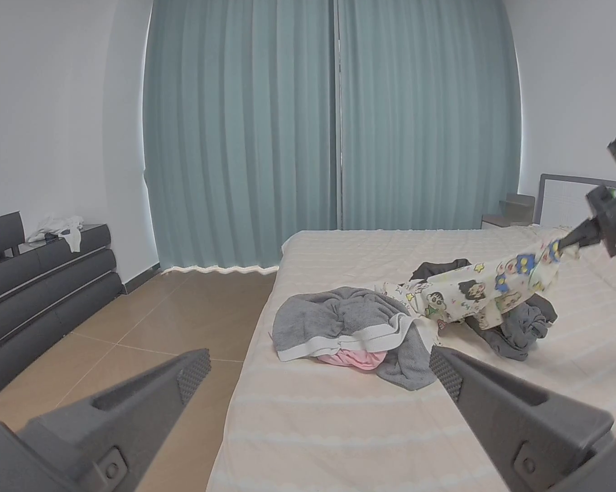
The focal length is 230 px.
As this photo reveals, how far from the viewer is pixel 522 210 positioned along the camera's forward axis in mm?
1546

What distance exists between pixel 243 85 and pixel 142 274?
1.730 m

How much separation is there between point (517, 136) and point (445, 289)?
2.218 meters

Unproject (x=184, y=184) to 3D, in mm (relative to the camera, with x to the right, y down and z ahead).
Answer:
(-1027, -497, 1771)

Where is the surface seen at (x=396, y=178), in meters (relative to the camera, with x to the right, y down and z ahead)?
(0.684, -0.522, 1.704)

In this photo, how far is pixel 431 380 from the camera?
355 millimetres

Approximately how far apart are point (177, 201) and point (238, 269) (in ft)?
2.555

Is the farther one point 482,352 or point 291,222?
point 291,222

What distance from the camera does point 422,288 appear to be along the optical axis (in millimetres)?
504

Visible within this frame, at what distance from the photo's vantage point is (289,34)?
4.526 feet

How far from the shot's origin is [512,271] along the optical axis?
33.6 cm

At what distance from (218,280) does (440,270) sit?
165.2 cm

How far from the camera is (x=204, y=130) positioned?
1.635 metres

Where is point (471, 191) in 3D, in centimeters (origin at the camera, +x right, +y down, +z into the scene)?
(139.6, -45.9, 170.3)

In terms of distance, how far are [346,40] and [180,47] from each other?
1.348 metres

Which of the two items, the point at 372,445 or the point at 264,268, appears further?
the point at 264,268

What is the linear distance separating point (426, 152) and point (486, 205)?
776 millimetres

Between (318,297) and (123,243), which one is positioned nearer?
(318,297)

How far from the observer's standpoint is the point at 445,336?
460 mm

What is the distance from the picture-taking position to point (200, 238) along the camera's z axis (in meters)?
1.927

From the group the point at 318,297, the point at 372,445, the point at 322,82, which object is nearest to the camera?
the point at 372,445

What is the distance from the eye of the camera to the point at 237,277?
187.6 centimetres

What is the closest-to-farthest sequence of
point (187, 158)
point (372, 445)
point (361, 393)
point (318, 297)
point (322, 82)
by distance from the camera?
point (372, 445)
point (361, 393)
point (318, 297)
point (322, 82)
point (187, 158)
